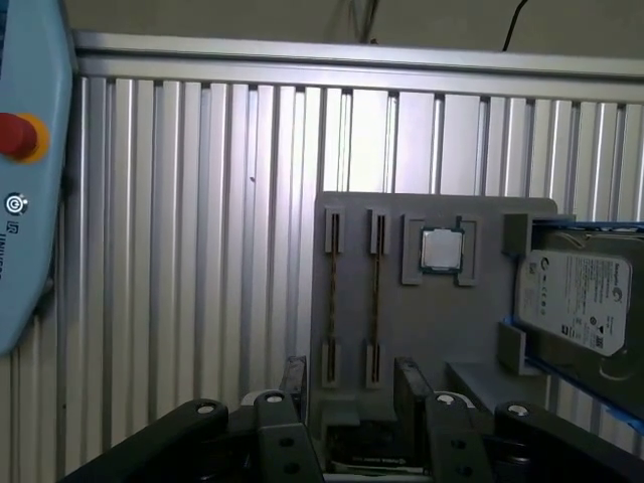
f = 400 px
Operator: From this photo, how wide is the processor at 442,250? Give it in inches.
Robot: 1.3in
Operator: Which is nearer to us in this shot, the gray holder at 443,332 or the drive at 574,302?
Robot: the drive
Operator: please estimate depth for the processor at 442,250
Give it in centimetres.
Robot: 32.0cm
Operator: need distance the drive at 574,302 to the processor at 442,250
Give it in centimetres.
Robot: 9.9cm
